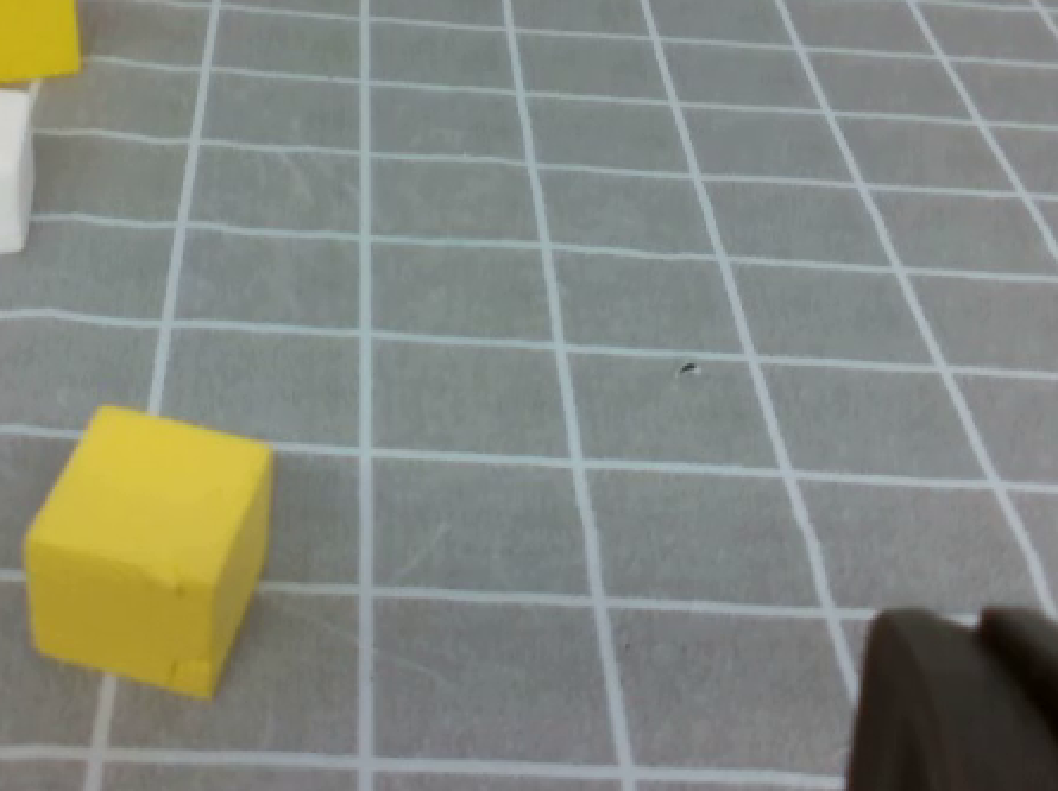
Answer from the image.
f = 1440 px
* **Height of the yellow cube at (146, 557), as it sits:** 0.036 m.
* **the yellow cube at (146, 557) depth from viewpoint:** 0.248 m.
